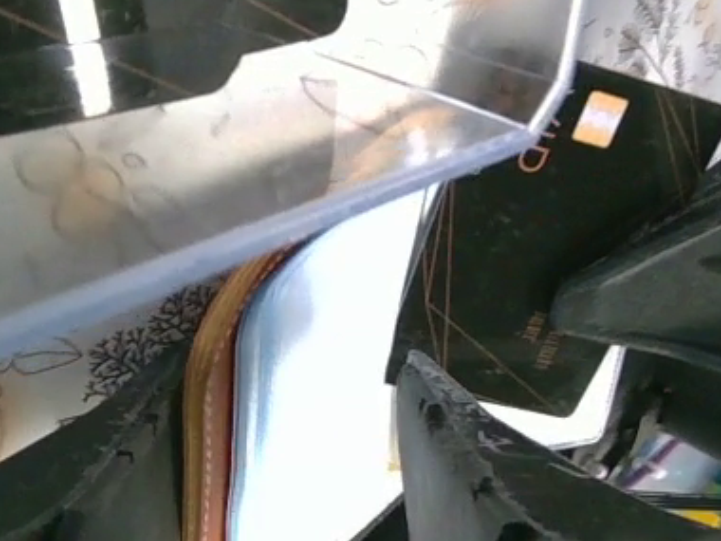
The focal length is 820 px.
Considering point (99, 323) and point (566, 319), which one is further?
point (566, 319)

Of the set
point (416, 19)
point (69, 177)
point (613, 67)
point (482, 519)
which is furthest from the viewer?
point (613, 67)

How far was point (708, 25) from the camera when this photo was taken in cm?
28.8

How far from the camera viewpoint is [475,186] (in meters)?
0.182

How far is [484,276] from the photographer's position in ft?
0.627

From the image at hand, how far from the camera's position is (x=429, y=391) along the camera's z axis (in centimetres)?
11.9

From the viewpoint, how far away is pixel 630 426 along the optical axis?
15.50 inches

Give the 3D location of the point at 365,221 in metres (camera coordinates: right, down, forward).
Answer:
(0.001, -0.010, 0.171)

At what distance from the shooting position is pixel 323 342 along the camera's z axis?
0.582 ft

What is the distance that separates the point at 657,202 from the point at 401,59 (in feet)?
0.222

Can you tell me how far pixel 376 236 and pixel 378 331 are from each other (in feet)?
0.092

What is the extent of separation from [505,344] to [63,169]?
119 mm

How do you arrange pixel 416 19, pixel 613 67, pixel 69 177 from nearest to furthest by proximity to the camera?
pixel 69 177 → pixel 416 19 → pixel 613 67

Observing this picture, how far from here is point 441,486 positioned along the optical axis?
9.2 cm

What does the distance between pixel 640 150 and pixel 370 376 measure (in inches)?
3.15

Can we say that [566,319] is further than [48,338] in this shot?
Yes

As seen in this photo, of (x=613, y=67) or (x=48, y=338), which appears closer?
(x=48, y=338)

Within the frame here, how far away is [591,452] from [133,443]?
311mm

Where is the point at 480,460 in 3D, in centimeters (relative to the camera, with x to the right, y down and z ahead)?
(1.3, 2.2, 9.4)

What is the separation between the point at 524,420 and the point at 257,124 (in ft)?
0.373

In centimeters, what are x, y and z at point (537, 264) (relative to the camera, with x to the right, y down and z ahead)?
(4.0, -0.1, 19.1)

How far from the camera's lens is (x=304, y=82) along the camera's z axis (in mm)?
144

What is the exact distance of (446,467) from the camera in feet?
0.306
